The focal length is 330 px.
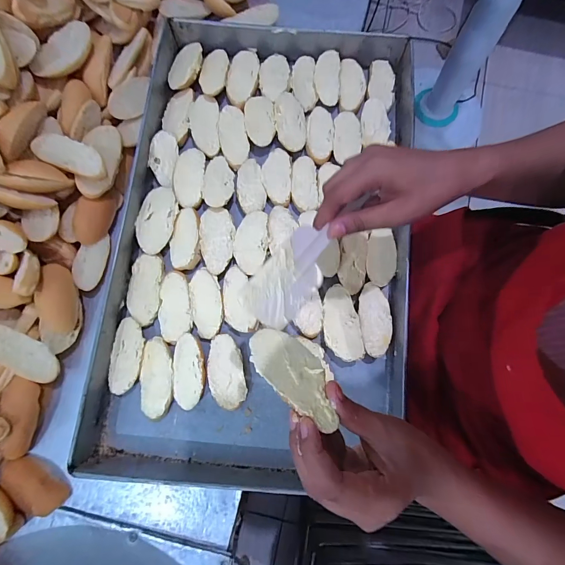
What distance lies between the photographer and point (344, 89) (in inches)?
19.46

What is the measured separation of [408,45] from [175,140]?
0.365 m

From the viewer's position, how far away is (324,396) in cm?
23.1

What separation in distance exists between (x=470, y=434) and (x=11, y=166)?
644mm

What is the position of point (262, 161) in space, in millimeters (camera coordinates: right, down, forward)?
(-28, -174, 473)

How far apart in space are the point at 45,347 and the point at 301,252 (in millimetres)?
337

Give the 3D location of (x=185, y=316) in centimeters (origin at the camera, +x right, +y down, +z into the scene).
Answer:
(-12.3, 4.4, 42.2)

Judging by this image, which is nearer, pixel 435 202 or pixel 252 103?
pixel 435 202

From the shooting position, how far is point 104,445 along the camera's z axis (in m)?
0.403

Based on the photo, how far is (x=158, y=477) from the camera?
355 mm

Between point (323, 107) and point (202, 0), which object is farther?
point (202, 0)

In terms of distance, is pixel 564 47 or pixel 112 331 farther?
pixel 564 47

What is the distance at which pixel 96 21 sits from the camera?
0.521m

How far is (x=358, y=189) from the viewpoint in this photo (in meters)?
0.274

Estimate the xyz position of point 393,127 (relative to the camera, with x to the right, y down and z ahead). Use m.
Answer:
(0.162, -0.226, 0.476)

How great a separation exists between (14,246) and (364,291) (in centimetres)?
43.9

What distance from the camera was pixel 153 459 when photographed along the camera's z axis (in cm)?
39.6

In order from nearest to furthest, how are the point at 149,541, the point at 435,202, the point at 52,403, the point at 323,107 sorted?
the point at 435,202
the point at 149,541
the point at 52,403
the point at 323,107

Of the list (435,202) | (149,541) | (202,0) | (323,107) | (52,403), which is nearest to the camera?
(435,202)

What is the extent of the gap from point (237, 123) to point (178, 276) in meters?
0.246

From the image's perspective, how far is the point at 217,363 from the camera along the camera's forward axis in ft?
1.336

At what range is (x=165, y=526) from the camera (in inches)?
15.14

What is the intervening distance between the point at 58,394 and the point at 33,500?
116mm
